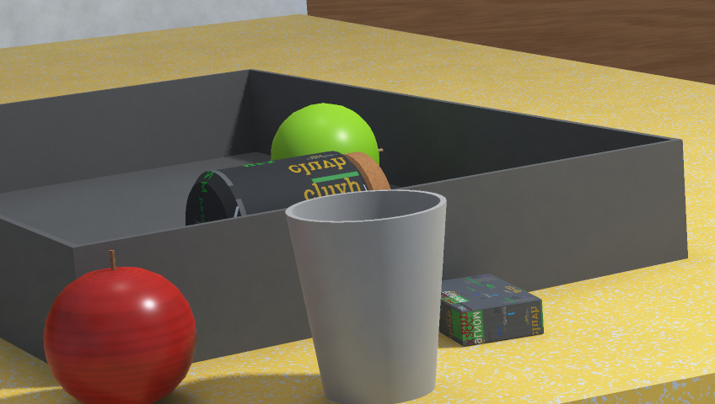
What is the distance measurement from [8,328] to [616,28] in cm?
298.0

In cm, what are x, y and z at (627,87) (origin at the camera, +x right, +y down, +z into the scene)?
(26.6, -11.3, 203.0)

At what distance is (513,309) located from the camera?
1118 mm

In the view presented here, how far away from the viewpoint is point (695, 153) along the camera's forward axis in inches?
64.52

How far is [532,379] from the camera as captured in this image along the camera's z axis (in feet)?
3.418

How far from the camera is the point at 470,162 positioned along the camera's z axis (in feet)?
4.858

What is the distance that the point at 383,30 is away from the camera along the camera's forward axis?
2709 millimetres

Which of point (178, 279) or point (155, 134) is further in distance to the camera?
point (155, 134)

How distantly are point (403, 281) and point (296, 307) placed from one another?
161 mm

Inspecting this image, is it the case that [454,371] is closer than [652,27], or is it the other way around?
[454,371]

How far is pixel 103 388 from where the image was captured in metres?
1.014

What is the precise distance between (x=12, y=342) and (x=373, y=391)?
275 mm

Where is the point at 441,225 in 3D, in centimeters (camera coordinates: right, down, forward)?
(4.1, 1.2, 101.4)

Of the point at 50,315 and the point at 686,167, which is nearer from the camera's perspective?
the point at 50,315

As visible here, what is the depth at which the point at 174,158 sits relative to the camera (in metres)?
1.756

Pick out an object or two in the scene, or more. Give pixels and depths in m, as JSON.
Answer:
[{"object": "box", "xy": [487, 310], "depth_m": 1.113}]

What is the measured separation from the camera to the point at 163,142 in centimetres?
174.8

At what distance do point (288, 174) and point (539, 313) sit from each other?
19.7 cm
